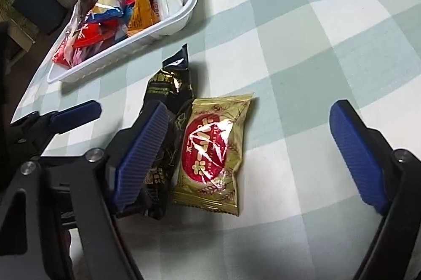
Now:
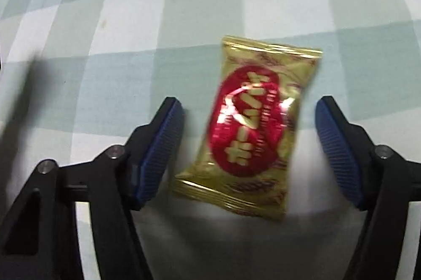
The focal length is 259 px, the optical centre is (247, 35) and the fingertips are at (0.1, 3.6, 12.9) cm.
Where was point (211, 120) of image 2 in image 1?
[183, 151]
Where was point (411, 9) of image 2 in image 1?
[330, 37]
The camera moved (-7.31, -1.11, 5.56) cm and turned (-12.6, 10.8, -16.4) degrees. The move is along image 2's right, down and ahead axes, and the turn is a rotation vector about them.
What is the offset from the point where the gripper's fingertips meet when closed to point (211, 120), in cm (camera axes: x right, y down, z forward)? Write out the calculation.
Match in image 1: (183, 151)
Lens distortion: too large to triangulate
Estimated depth: about 10.2 cm
Right of the camera: about -1.4 cm
Down from the camera: about 3.5 cm
Offset = (right, down, depth) - fingertips = (-1.4, 3.5, 10.2) - (0.1, 3.6, 12.9) = (-1.5, -0.1, -2.7) cm
Between the fingers? maybe
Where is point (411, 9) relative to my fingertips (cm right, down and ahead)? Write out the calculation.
Match in image 1: (330, 37)
Lens distortion: too large to triangulate
Estimated depth: about 14.5 cm
Right of the camera: about 10.8 cm
Down from the camera: about -1.7 cm
Offset = (right, down, depth) - fingertips = (10.8, -1.7, 14.5) - (0.1, 3.6, 12.9) = (10.7, -5.3, 1.6) cm
Between the fingers? no
